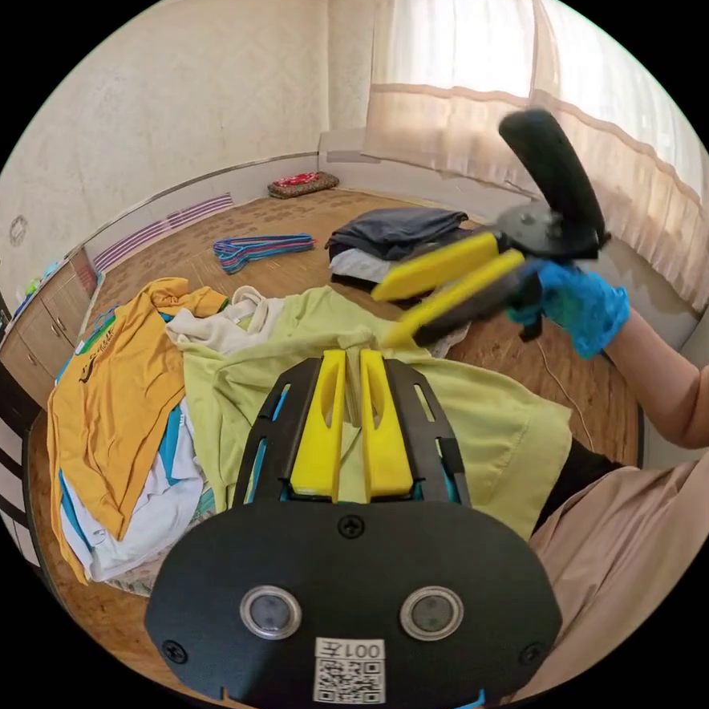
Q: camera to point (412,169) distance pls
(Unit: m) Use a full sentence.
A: Seen from the camera, point (412,169) lies at a depth of 1.419m.
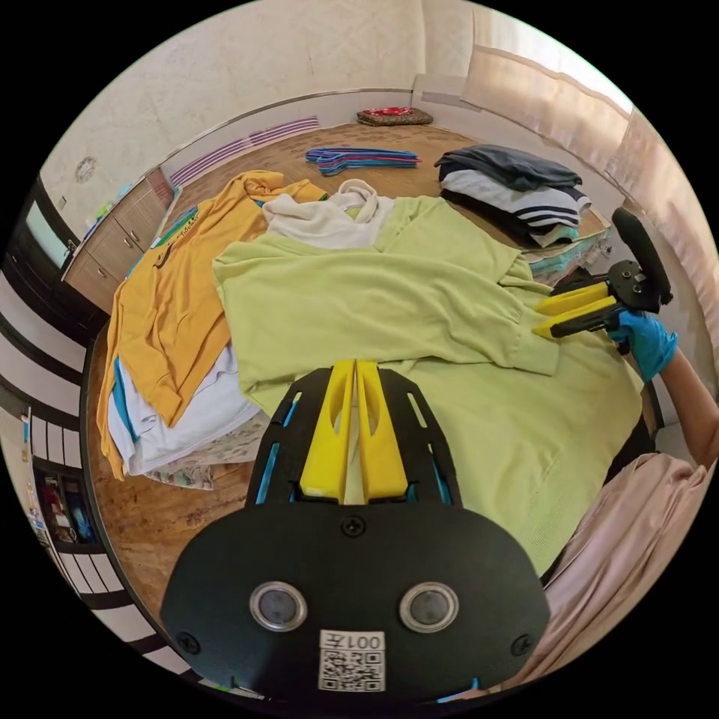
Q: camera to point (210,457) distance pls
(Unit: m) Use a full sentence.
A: Seen from the camera, point (210,457) lies at a depth of 0.398m.
